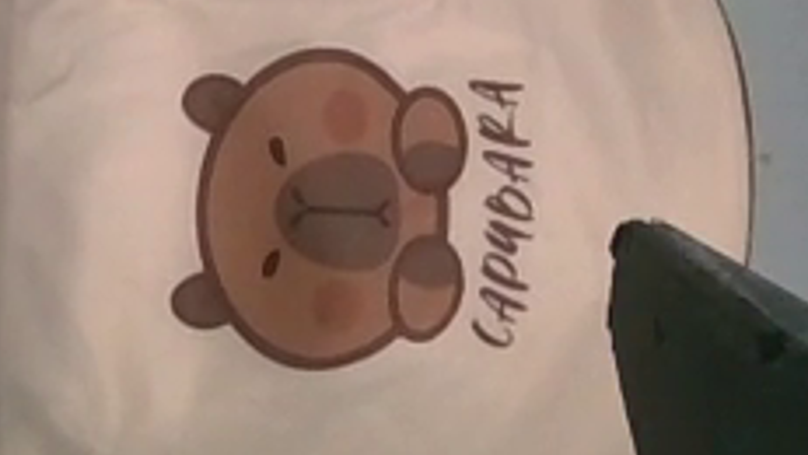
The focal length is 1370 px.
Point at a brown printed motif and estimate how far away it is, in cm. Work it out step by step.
Pixel: (330, 162)
Endpoints: (316, 369), (324, 51)
Apparent span = √((324 - 316)² + (369 - 51)²) = 318 px
Physical span ≈ 6.3 cm
Depth = focal length × physical span / apparent span = 1370 × 6.3 / 318 = 27.1 cm
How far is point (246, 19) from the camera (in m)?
0.272
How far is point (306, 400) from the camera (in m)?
0.269
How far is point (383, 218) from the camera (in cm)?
26.9
